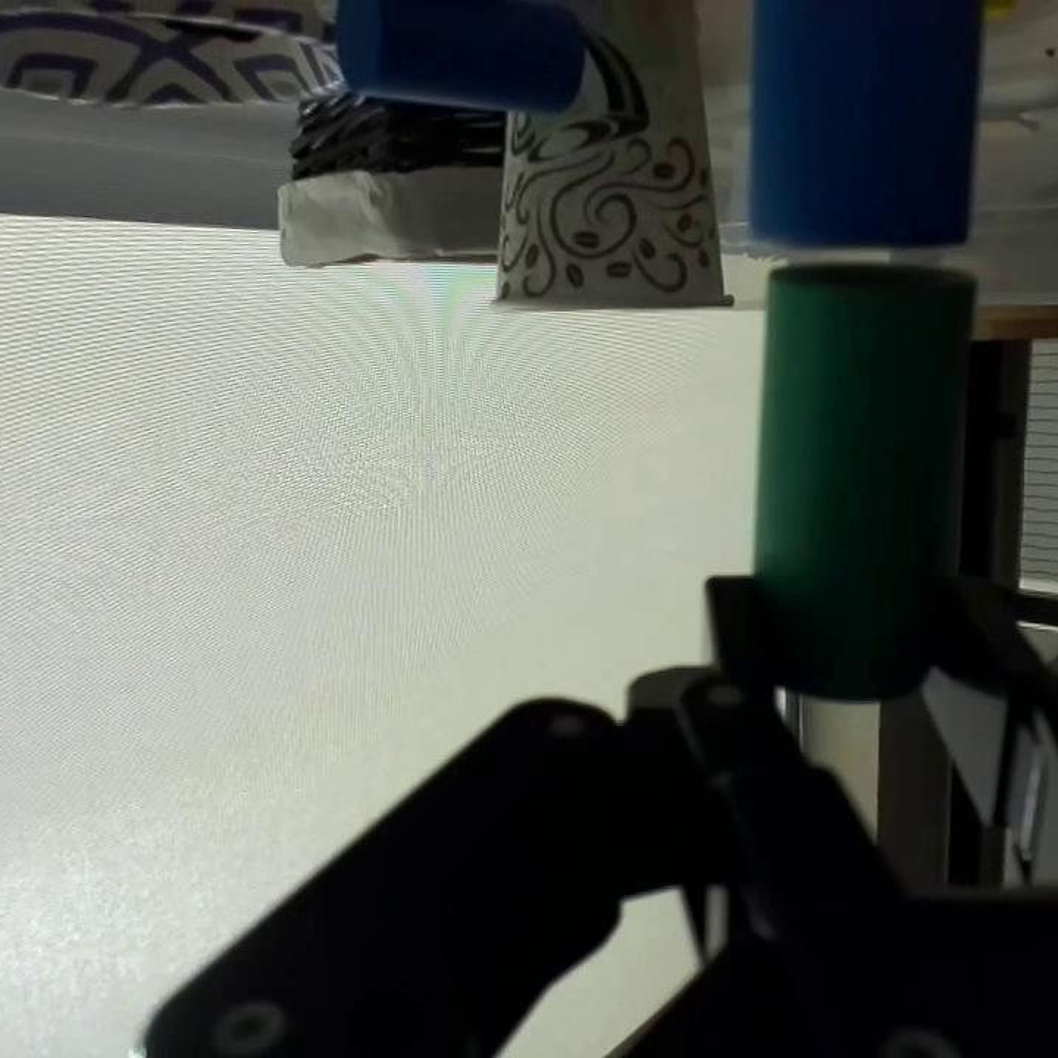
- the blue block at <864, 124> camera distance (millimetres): 133
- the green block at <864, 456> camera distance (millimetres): 142
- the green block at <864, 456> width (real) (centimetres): 2.8
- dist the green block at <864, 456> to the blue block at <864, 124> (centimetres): 4.1
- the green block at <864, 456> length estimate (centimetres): 6.0
